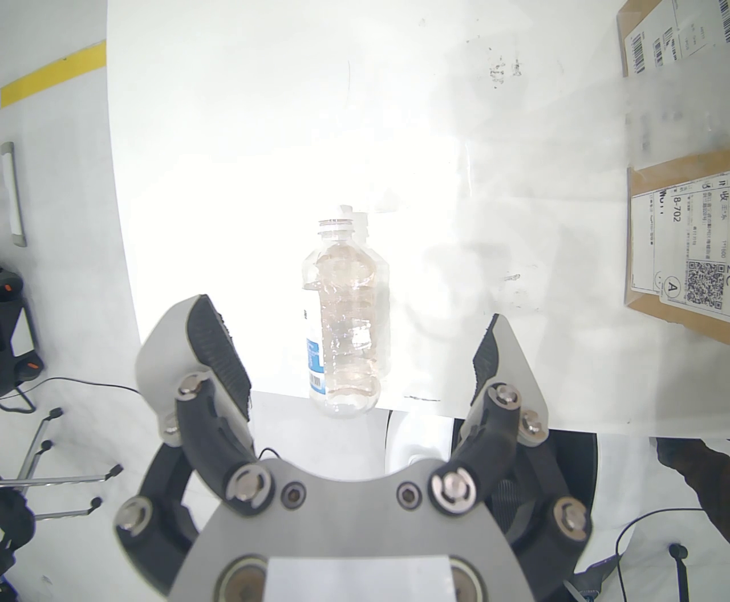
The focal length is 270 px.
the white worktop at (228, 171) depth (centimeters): 26.9
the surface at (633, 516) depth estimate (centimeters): 53.6
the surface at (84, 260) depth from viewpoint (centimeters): 112.0
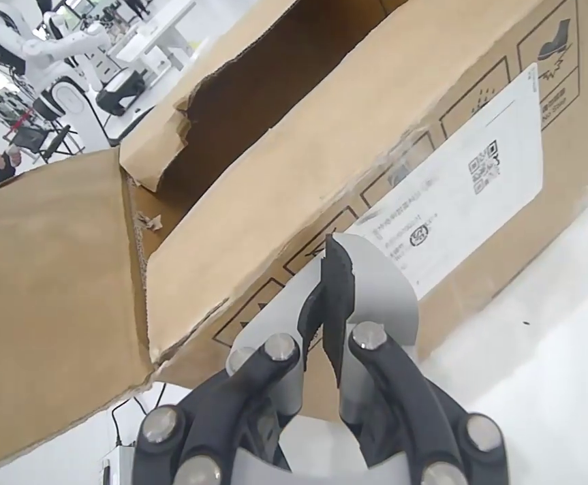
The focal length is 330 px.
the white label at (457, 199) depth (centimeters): 14.1
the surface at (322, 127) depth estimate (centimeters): 14.7
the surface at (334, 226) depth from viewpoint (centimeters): 12.4
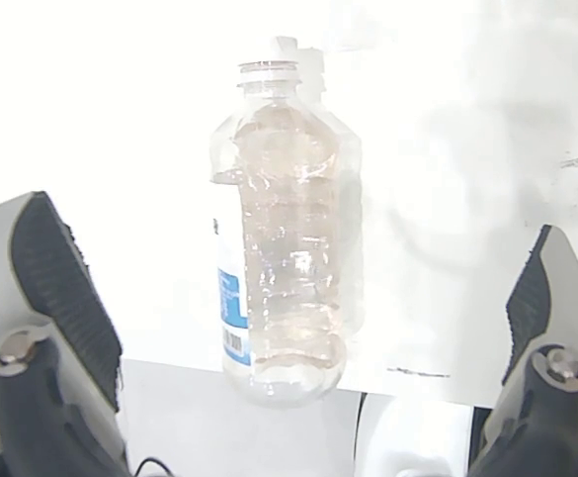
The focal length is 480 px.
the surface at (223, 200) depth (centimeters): 22.1
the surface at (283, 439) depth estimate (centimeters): 111.2
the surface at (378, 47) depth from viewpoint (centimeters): 23.8
